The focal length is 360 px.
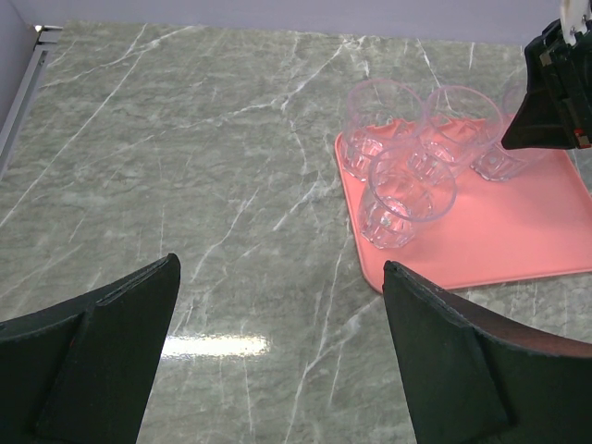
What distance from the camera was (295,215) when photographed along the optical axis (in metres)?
0.416

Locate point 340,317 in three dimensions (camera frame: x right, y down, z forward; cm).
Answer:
(4.7, 9.5, 36.8)

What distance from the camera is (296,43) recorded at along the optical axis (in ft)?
1.780

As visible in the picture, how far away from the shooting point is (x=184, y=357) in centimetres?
34.1

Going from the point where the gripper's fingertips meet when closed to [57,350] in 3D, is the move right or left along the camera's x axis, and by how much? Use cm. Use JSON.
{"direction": "left", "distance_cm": 4.4}

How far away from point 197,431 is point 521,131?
0.420m

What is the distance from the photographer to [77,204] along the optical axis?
0.401 meters

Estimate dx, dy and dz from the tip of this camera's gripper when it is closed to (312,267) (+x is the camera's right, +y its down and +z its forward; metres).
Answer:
(0.025, 0.029, 0.240)

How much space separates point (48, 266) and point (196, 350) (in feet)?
0.584

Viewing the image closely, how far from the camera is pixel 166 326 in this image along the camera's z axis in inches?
5.42

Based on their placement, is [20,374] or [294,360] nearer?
[20,374]

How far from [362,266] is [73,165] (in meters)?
0.354

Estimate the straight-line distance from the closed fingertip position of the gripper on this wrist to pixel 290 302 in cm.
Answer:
23.1

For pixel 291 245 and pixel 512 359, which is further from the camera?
pixel 291 245

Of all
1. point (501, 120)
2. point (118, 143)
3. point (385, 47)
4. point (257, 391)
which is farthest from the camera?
point (385, 47)

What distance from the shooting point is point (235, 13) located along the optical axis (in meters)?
0.533

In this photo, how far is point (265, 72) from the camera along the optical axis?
511 millimetres

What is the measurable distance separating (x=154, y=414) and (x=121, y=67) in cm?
44.2

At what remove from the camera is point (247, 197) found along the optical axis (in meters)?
0.421

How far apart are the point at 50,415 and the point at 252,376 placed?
28.5 centimetres

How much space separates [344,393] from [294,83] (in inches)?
15.60

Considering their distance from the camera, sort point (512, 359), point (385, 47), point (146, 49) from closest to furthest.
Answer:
1. point (512, 359)
2. point (146, 49)
3. point (385, 47)

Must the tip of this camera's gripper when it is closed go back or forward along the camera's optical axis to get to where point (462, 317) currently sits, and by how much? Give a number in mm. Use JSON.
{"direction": "back", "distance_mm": 63}

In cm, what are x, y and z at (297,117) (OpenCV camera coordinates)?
(0.4, -14.2, 48.0)

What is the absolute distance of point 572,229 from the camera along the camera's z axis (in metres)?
0.430

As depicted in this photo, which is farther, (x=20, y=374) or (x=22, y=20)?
(x=22, y=20)

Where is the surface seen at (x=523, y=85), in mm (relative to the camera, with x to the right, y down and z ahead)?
(343, -208, 537)
